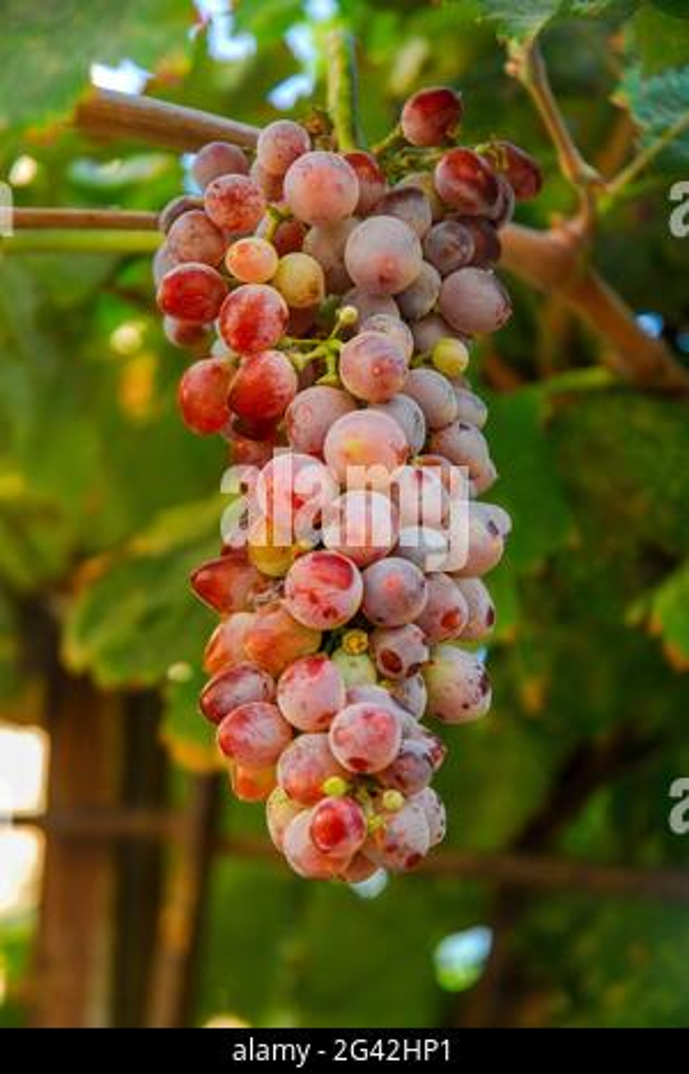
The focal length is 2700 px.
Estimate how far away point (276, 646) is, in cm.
59.2
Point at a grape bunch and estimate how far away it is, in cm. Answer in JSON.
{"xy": [347, 467], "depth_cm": 59.9}
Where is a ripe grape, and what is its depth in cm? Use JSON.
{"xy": [322, 590], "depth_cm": 58.1}
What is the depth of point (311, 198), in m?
0.634
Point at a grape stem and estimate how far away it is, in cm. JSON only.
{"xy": [343, 90], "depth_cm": 69.7}
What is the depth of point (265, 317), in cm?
61.9
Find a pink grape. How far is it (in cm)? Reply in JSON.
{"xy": [366, 448], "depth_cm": 59.7}
